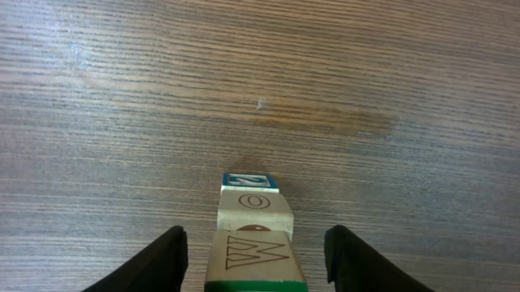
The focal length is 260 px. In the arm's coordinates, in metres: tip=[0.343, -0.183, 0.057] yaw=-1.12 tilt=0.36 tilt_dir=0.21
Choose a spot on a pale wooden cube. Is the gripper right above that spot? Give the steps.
Pale wooden cube: at (255, 211)
Where the gripper would land: (257, 239)
Offset right in the picture ≈ 0.000 m
Offset up in the picture ≈ 0.008 m
Picture right, in the arm's axes = (cos(yaw), sin(yaw)) = (cos(-1.12), sin(-1.12)) = (0.436, -0.900)
Picture up, in the arm's axes = (-sin(yaw), cos(yaw)) = (0.900, 0.436)
Move = offset right · picture right + offset up · picture up = 0.000 · (0.436, -0.900) + 0.008 · (0.900, 0.436) = (0.007, 0.003) m
Goal = tip + move = (0.343, -0.183) + (0.007, 0.003) = (0.350, -0.180) m
Distance to move = √(0.007² + 0.003²) = 0.008 m
Lined up (within 0.02 m)? 0.008 < 0.02, so yes
